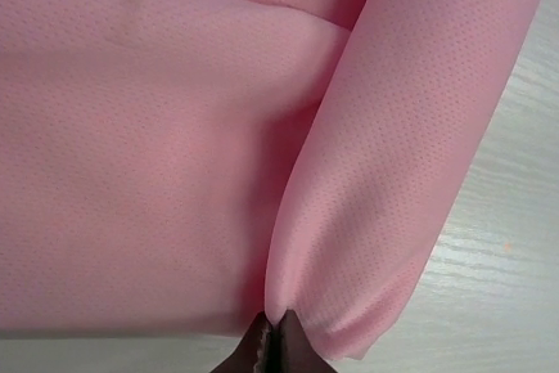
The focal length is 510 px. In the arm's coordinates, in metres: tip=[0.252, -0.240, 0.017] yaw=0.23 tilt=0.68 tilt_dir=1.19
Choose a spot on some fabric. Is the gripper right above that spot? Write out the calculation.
Fabric: at (115, 140)
Spot straight below the gripper: (262, 312)
Offset right in the image ≈ -0.039 m
Offset up in the image ≈ 0.054 m
Image right, in the arm's axes = (cos(yaw), sin(yaw)) = (cos(0.23), sin(0.23)) = (0.974, 0.228)
Image up, in the arm's axes = (-sin(yaw), cos(yaw)) = (-0.228, 0.974)
Move = offset right · image right + offset up · image up = -0.039 · (0.974, 0.228) + 0.054 · (-0.228, 0.974) = (-0.050, 0.044) m
Goal = tip + move = (0.252, -0.240) + (-0.050, 0.044) = (0.202, -0.196) m
Length of the move = √((-0.050)² + 0.044²) = 0.067 m
Lined up (within 0.02 m)? 0.067 ≥ 0.02, so no
